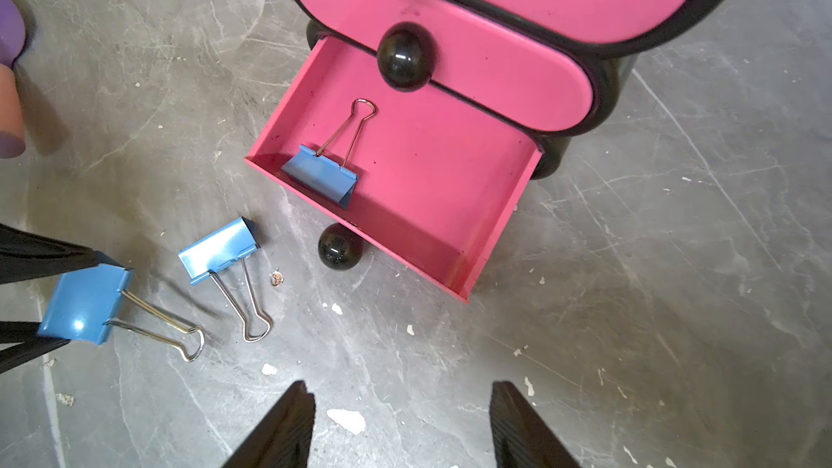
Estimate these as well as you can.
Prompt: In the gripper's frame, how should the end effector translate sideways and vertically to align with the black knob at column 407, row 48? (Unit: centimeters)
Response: Right by 0.4cm; up by 8.9cm.

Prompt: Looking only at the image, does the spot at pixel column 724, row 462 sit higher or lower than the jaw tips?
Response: Lower.

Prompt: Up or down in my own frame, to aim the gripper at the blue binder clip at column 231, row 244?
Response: Down.

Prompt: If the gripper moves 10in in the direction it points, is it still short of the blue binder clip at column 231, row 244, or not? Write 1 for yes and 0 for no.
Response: 0

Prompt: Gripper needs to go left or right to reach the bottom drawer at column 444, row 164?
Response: Right.

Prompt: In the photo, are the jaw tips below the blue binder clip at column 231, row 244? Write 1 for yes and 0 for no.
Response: 1.

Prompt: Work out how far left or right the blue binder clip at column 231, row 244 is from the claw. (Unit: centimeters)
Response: Left by 11.9cm.

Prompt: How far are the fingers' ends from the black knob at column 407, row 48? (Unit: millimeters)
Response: 140mm.

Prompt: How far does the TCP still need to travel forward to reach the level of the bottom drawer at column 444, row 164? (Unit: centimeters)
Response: 16.6cm.

